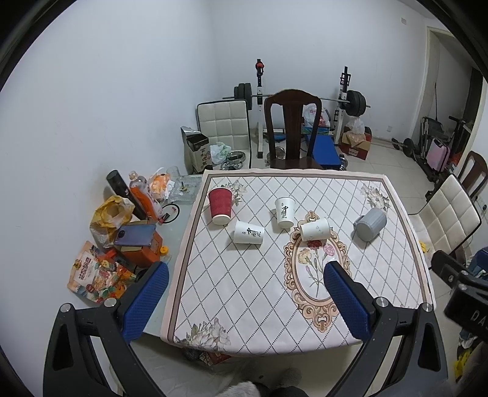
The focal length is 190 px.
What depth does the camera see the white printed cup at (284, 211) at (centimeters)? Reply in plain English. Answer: The camera sees the white printed cup at (284, 211) at a depth of 60.2 cm.
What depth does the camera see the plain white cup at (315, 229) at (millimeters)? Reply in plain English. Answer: The range from the camera to the plain white cup at (315, 229) is 546 mm.
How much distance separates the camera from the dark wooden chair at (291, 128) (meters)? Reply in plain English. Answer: Relative to the camera, the dark wooden chair at (291, 128) sits at a depth of 1.260 m.
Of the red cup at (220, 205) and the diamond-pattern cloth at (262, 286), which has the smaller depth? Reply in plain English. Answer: Checking the red cup at (220, 205) against the diamond-pattern cloth at (262, 286), the one with less depth is the diamond-pattern cloth.
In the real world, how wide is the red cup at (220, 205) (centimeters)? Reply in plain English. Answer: To grasp the red cup at (220, 205), the gripper must open about 8.1 cm.
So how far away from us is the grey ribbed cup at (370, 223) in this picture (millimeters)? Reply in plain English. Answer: In this image, the depth of the grey ribbed cup at (370, 223) is roughly 512 mm.
